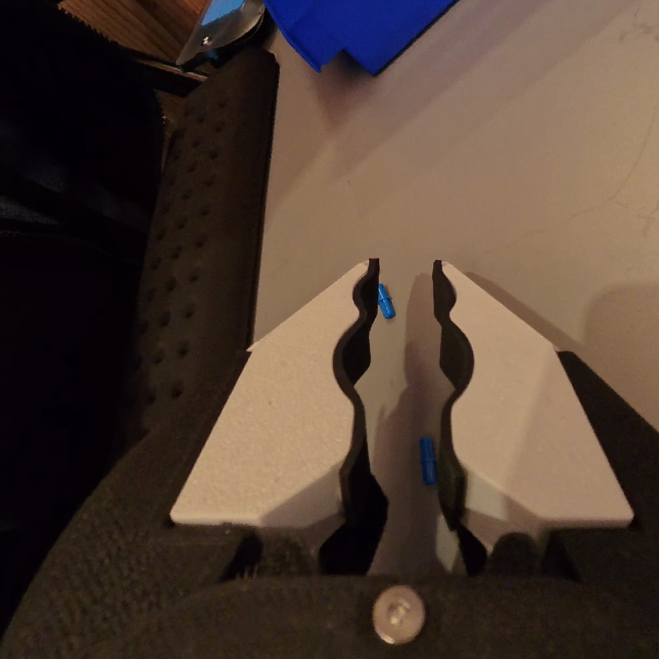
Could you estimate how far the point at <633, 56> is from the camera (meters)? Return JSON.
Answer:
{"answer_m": 0.140}
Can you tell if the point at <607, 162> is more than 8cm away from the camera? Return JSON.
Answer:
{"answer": true}
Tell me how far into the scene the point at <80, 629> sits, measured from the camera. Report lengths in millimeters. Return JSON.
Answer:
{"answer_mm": 59}
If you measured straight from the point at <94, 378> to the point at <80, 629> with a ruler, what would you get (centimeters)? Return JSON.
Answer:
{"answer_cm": 24.7}
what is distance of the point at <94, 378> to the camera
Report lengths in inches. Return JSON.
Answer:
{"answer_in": 11.2}
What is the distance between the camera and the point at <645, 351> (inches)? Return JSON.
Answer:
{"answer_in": 4.6}
